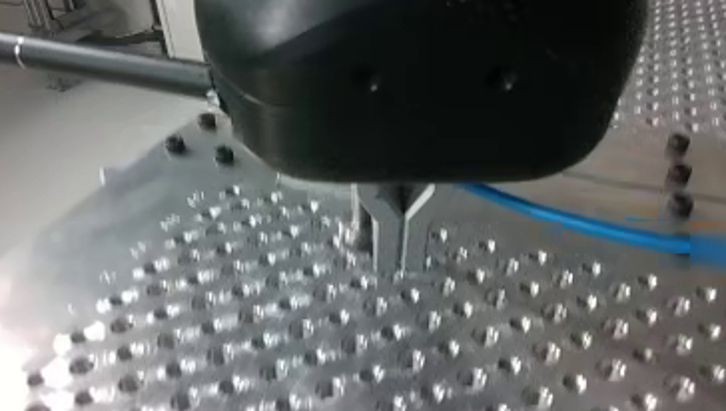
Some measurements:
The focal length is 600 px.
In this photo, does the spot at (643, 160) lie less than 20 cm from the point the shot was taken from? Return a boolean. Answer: False
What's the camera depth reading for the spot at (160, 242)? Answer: Roughly 25 cm.
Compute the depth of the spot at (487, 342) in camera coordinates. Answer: The depth is 21 cm.
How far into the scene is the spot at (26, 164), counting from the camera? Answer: Somewhere near 164 cm.
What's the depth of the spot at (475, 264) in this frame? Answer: The camera is 24 cm from the spot at (475, 264).
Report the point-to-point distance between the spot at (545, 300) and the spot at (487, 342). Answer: That's roughly 3 cm.
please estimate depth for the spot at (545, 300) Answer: 22 cm.
